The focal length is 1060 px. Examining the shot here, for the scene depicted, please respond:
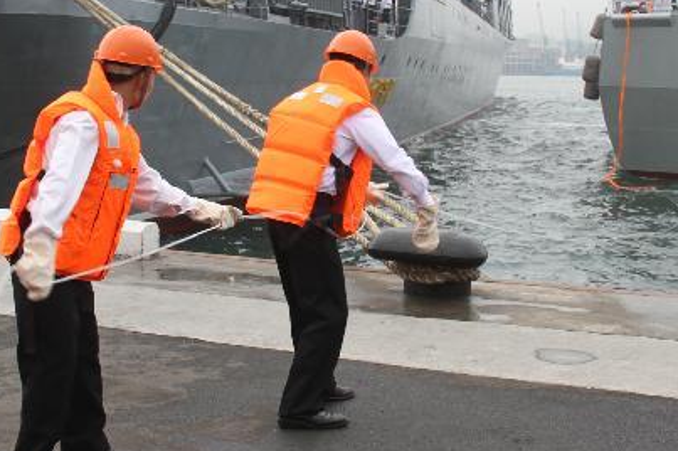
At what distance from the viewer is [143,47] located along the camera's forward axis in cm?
406

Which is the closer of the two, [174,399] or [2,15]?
[174,399]

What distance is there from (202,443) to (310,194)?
1190mm

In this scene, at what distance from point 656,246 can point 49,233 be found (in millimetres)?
13505

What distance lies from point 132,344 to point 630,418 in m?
2.74

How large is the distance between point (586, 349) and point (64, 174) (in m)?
3.52

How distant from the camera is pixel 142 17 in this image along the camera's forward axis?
15209mm

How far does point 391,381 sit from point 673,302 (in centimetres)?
322

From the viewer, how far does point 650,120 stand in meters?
20.5

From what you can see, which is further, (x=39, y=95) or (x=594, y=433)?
(x=39, y=95)

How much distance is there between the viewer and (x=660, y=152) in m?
20.8

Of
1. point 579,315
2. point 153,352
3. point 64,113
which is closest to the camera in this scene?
point 64,113

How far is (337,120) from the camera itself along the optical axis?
16.0ft

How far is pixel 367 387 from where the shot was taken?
5.39m

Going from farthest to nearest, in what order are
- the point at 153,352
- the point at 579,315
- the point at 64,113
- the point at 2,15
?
the point at 2,15 > the point at 579,315 > the point at 153,352 > the point at 64,113

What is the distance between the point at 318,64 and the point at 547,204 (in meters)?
5.30

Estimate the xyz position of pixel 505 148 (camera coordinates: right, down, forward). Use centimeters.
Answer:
(487, -226, 3127)

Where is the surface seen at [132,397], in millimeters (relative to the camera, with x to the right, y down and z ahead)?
(-1002, 832, 5136)

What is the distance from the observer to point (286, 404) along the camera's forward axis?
4.76m

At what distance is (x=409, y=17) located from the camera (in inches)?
1070

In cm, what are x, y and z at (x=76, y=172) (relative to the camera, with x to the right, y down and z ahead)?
(-94, -19, 378)

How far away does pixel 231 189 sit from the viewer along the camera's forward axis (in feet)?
57.7

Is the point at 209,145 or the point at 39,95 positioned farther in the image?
the point at 209,145
